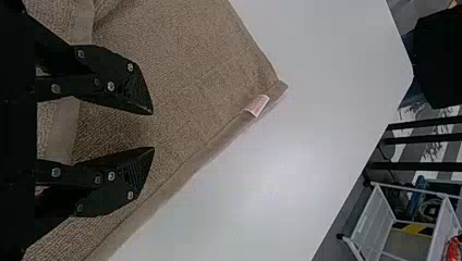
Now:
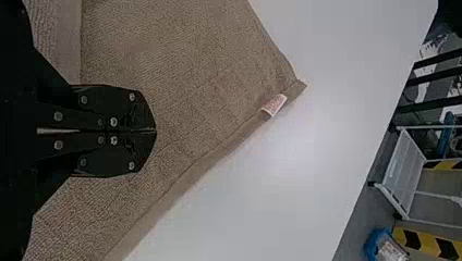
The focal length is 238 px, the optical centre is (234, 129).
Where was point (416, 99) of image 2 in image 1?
[392, 158]
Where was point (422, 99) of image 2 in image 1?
[397, 159]
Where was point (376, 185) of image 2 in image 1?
[344, 238]
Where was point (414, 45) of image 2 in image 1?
[388, 112]
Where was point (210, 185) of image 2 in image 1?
[133, 234]
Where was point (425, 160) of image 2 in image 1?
[395, 220]
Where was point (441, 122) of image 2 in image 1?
[413, 184]
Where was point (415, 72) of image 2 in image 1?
[394, 132]
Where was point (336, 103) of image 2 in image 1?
[299, 159]
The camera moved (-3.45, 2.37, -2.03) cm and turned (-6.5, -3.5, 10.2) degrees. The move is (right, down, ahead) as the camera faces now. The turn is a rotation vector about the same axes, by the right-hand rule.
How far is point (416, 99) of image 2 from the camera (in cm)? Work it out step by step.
Same point in image 1: (392, 158)
Lens distortion: small
With the camera's turn undone = (392, 158) rotated by (6.5, 3.5, -10.2) degrees = (414, 101)
Disparity in x = 414 - 416 = -2 px, too small to triangulate
Depth by eye ≈ 195.1 cm
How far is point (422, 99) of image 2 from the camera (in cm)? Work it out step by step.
Same point in image 1: (397, 159)
Lens distortion: small
With the camera's turn undone = (397, 159) rotated by (6.5, 3.5, -10.2) degrees = (420, 101)
Disparity in x = 420 - 422 = -2 px, too small to triangulate
Depth by eye ≈ 201.9 cm
